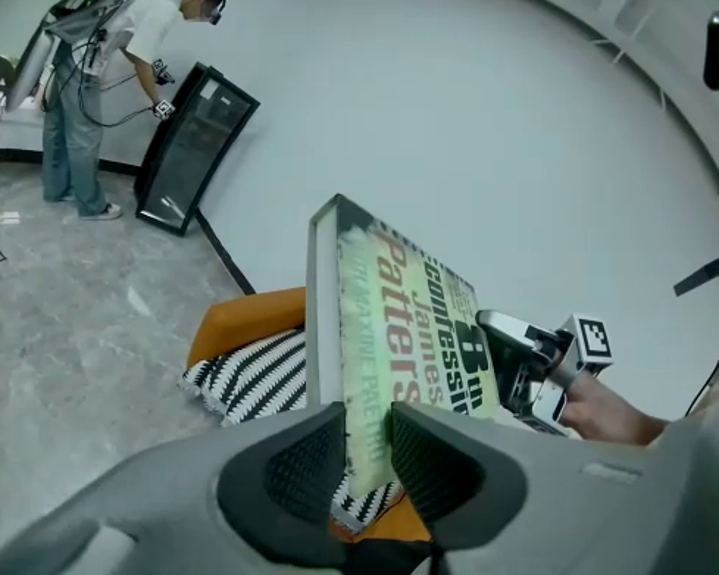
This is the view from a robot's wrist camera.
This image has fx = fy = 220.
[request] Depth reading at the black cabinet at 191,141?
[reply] 41.4 inches.
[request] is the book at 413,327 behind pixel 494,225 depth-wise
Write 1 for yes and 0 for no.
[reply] 0
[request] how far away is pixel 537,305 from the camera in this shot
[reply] 20.4 inches.
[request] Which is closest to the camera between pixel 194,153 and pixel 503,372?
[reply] Pixel 503,372.
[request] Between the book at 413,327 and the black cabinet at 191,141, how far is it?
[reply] 65.7 inches.
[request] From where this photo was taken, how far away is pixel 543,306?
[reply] 20.1 inches.
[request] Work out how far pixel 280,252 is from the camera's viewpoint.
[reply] 49.3 inches.
